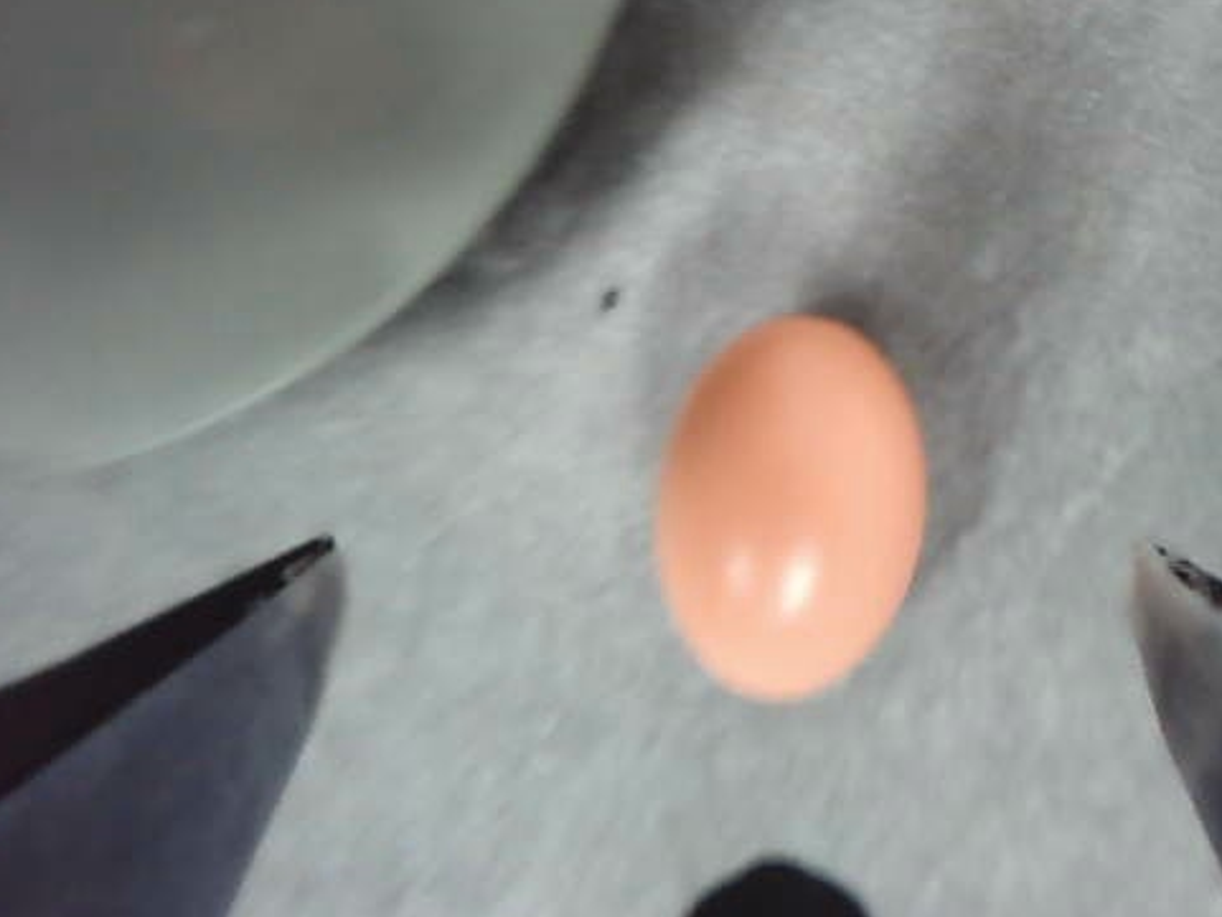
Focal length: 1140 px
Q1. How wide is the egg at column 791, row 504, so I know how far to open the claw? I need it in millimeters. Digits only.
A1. 42

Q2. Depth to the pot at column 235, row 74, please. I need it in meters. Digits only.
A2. 0.121

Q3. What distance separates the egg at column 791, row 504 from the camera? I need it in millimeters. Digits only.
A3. 169

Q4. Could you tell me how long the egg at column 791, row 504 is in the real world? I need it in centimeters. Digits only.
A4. 6.0

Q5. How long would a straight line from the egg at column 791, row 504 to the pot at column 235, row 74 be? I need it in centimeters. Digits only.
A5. 9.3

